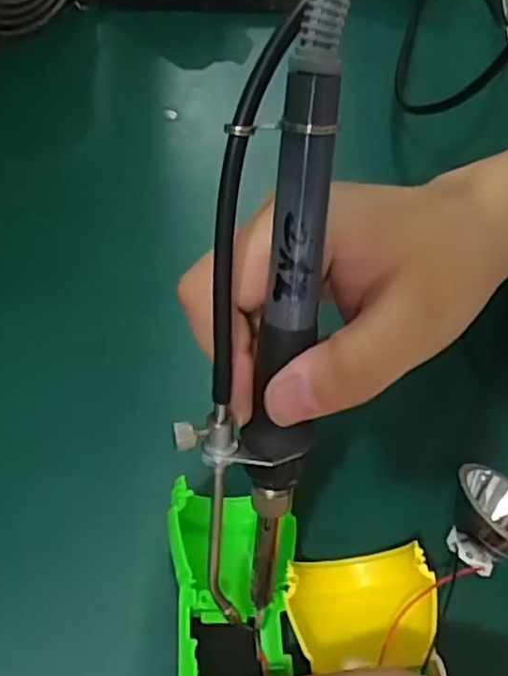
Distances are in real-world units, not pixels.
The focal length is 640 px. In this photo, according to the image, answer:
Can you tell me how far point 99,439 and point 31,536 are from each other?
94 millimetres

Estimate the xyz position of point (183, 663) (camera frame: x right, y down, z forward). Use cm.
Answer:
(-2.3, 10.6, 21.5)

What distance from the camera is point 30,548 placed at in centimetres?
53.3

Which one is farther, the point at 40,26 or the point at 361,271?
the point at 40,26

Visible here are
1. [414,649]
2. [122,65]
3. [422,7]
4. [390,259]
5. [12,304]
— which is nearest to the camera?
[390,259]

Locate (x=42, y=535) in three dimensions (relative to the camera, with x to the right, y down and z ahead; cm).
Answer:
(-17.5, 16.3, 53.7)

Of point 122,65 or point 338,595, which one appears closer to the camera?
point 338,595

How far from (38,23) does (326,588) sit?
38.9 centimetres

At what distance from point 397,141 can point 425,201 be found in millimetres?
222

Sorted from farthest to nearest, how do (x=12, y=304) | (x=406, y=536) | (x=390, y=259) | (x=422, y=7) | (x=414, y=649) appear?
(x=422, y=7) → (x=12, y=304) → (x=406, y=536) → (x=414, y=649) → (x=390, y=259)

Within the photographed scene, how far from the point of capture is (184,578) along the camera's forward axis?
0.735ft

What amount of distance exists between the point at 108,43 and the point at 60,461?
0.331m

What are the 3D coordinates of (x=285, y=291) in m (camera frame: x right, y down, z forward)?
(0.008, -0.012, 0.169)

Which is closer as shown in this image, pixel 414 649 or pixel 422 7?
pixel 414 649

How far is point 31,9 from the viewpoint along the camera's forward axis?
0.409 m

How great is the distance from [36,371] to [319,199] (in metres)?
0.429

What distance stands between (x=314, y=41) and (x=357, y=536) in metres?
0.198

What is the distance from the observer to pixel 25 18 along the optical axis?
1.346ft

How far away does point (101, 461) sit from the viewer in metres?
0.552

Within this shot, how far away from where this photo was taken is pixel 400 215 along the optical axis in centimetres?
18.8

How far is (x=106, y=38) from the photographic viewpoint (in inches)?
16.81

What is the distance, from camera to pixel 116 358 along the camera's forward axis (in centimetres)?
54.2

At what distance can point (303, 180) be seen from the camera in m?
0.155
